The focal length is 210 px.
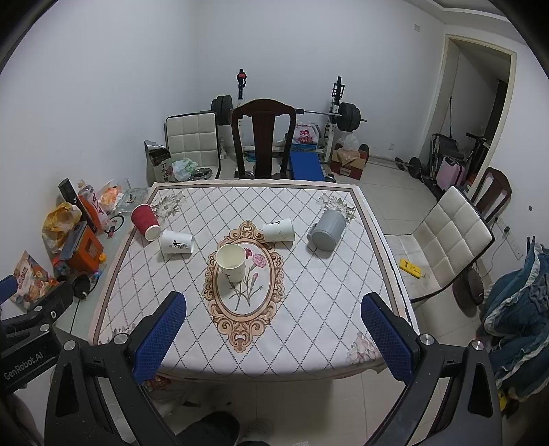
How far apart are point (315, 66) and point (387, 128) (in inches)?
49.42

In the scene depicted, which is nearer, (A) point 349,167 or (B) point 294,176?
(B) point 294,176

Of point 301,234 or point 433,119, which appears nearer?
point 301,234

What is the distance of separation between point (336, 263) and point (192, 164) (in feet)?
4.101

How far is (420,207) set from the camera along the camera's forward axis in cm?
202.4

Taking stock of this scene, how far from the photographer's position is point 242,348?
427mm

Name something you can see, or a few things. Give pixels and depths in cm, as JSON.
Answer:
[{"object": "table", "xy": [309, 309], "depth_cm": 50.2}]

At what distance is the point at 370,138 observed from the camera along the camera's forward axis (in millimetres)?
2378

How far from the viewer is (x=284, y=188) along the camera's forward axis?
32.66 inches

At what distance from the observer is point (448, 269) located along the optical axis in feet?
2.621

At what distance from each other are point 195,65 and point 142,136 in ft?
4.141

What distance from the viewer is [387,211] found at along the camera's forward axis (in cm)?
190.3

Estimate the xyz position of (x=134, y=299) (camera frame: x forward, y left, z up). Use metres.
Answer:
(0.480, 0.387, -0.187)

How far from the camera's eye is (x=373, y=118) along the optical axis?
2163mm

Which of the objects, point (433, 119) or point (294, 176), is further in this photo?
point (433, 119)

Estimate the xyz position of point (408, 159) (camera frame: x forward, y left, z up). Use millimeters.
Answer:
(2595, -2077, 1120)

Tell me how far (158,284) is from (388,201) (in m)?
2.232

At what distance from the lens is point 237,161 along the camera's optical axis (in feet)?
4.592
